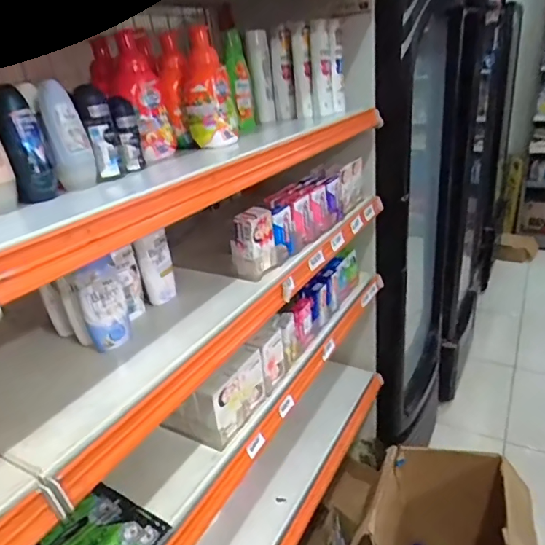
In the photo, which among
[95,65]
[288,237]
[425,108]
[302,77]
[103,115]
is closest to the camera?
[103,115]

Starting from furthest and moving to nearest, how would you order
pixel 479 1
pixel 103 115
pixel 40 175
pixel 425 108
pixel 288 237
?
pixel 425 108 > pixel 479 1 > pixel 288 237 > pixel 103 115 > pixel 40 175

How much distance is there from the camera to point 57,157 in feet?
1.57

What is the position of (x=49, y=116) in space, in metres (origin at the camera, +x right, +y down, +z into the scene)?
(-0.229, -0.160, 0.469)

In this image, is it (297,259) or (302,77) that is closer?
(297,259)

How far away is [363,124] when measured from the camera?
3.281 feet

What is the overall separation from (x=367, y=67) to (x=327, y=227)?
415 millimetres

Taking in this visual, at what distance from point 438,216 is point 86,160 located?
1400 millimetres

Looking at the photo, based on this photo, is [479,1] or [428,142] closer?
[479,1]

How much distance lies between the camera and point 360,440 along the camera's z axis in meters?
1.48

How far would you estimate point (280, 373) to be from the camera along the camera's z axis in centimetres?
80.4

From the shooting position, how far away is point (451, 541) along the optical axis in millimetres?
1053

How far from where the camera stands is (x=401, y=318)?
1290 millimetres

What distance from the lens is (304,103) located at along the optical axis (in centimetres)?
92.4

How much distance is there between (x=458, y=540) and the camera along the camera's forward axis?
3.426ft

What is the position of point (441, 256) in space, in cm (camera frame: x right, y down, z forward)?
(61.5, -6.0, 166.5)

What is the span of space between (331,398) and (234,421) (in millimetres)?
690

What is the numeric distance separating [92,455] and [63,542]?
203mm

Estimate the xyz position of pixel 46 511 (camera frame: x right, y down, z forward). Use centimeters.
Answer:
(-19.3, 20.4, 39.1)

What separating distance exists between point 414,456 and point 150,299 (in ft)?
2.42

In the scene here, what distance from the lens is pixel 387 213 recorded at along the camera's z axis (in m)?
1.14

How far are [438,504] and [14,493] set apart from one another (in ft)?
3.15

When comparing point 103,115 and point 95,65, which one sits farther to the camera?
point 95,65
